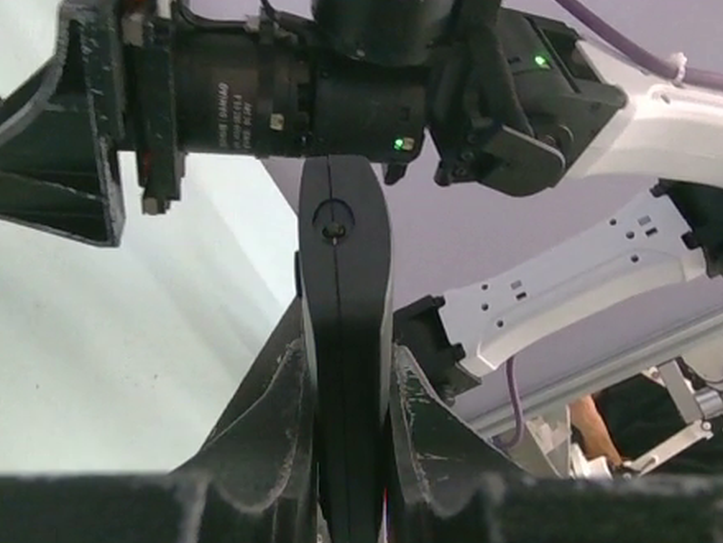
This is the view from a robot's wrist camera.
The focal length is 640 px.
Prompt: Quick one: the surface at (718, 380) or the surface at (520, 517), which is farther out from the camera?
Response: the surface at (718, 380)

